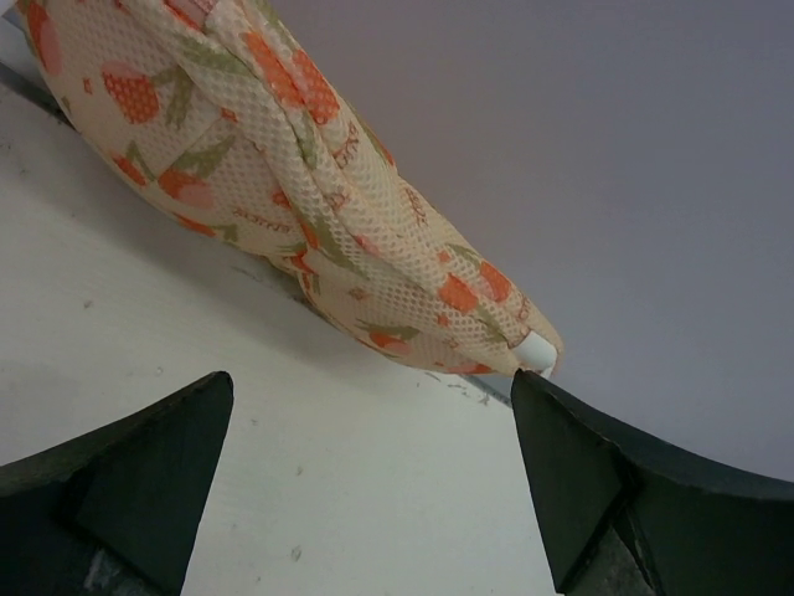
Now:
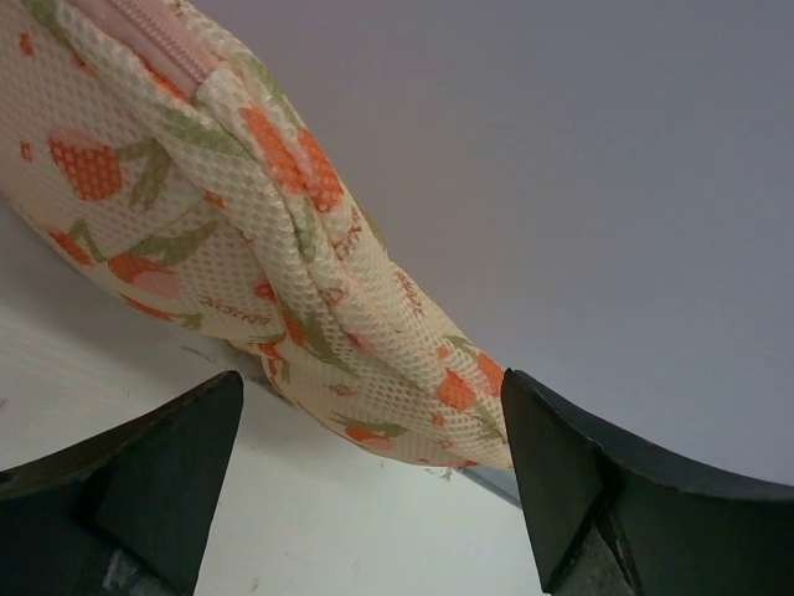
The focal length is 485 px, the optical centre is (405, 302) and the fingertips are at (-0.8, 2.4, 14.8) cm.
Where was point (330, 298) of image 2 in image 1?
[334, 202]
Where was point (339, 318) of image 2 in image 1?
[343, 221]
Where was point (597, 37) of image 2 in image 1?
out of view
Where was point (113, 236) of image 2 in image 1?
[157, 154]
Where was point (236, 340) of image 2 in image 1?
[271, 255]
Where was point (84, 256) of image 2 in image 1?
[140, 177]
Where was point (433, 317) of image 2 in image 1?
[439, 228]
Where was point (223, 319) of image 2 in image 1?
[253, 229]
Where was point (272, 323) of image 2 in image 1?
[293, 231]
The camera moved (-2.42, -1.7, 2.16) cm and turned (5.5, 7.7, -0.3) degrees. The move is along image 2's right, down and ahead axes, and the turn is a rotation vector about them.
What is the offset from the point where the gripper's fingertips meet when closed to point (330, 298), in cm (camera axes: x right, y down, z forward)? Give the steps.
Match in image 1: (334, 202)
Lens distortion: small
Corrected for the turn = (334, 202) rotated by (-5.5, -7.7, 0.3) degrees = (268, 247)
Disparity in x = 268 − 330 = -62 px
Pixels from centre = 268 − 405 = -137 px
Depth = (focal length × move right − pixels from centre × move ahead) / disparity = (485 × (-2.42) − (-137) × 2.16) / (-62) = (-1173.7 − (-295.92)) / (-62) = -877.78 / (-62) = 14.2 cm
Right of the camera = (x − centre x) × depth / focal length = (330 − 405) × 14.2 / 485 = -2.2 cm
Down from the camera = (y − centre y) × depth / focal length = (298 − 302) × 14.2 / 485 = -0.1 cm
From the fingertips = (right, down, depth) − fingertips = (-2.2, -0.1, 14.2) − (-0.8, 2.4, 14.8) = (-1.4, -2.5, -0.6) cm
Between the fingers? no
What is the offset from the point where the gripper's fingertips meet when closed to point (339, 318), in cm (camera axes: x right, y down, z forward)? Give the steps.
Match in image 1: (343, 221)
Lens distortion: small
Corrected for the turn = (343, 221) rotated by (-5.5, -7.7, 0.3) degrees = (277, 266)
Disparity in x = 277 − 339 = -62 px
Pixels from centre = 277 − 405 = -128 px
Depth = (focal length × move right − pixels from centre × move ahead) / disparity = (485 × (-2.42) − (-128) × 2.16) / (-62) = (-1173.7 − (-276.48)) / (-62) = -897.22 / (-62) = 14.5 cm
Right of the camera = (x − centre x) × depth / focal length = (339 − 405) × 14.5 / 485 = -2.0 cm
Down from the camera = (y − centre y) × depth / focal length = (318 − 302) × 14.5 / 485 = 0.5 cm
From the fingertips = (right, down, depth) − fingertips = (-2.0, 0.5, 14.5) − (-0.8, 2.4, 14.8) = (-1.2, -1.9, -0.3) cm
Between the fingers? maybe
